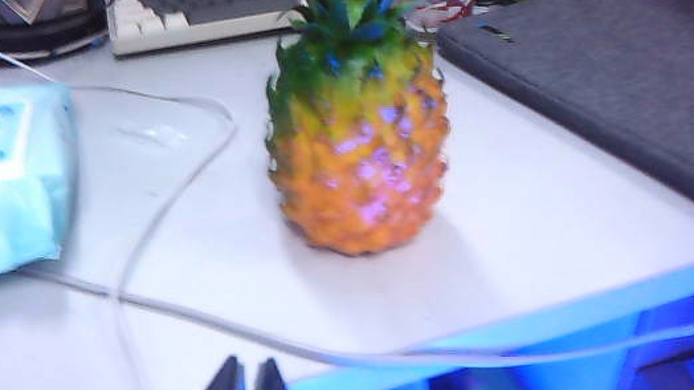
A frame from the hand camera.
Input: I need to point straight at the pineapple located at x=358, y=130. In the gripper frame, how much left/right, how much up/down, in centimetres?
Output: 3.1 centimetres to the right, 6.6 centimetres down
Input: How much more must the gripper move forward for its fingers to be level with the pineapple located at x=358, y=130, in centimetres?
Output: ~19.2 centimetres
